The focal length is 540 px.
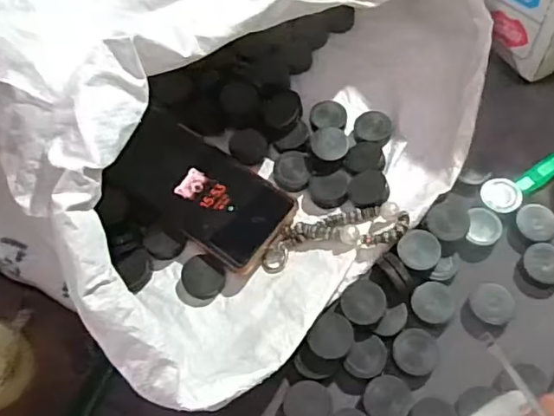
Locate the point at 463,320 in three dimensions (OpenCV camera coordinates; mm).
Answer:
(139, 84, 397)

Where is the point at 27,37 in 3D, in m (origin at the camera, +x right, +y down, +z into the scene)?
(-0.167, -0.114, 0.376)

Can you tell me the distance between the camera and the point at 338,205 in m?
0.448

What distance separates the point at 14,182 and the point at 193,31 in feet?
0.479

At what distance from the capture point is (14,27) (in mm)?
385

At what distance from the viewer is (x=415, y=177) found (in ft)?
1.501

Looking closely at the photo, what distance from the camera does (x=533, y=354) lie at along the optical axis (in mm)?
381

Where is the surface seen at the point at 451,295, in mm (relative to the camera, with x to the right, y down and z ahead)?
(133, 67, 406)

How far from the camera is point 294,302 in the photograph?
392mm

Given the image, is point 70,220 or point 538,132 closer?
point 70,220

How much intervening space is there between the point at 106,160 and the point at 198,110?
0.211 m

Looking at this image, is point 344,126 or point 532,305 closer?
point 532,305

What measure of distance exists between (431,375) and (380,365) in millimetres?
37

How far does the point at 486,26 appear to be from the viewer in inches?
17.97

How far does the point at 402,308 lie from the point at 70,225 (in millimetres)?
240

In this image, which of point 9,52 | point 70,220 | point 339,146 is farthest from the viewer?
point 339,146

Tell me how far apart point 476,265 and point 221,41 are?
25.4 centimetres

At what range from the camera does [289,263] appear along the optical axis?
0.430 metres

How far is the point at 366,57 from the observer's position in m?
0.529

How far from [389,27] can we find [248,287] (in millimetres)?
303

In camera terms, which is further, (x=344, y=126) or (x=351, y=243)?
(x=344, y=126)

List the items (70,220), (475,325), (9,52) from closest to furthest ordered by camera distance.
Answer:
1. (70,220)
2. (9,52)
3. (475,325)

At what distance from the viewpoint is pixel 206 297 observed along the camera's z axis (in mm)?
427
